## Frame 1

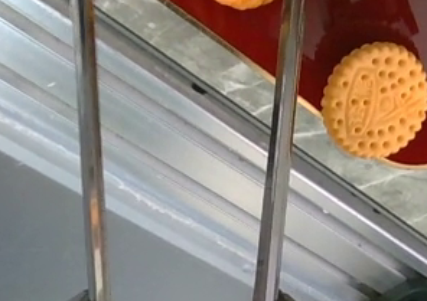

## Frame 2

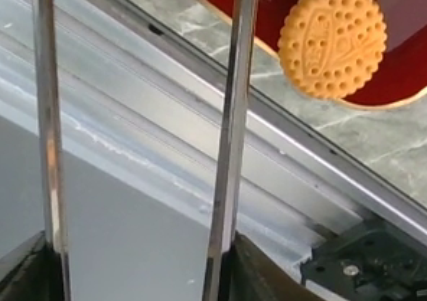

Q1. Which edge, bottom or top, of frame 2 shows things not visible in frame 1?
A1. Bottom.

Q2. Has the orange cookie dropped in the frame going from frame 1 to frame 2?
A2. No.

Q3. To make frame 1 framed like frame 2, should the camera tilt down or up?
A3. Down.

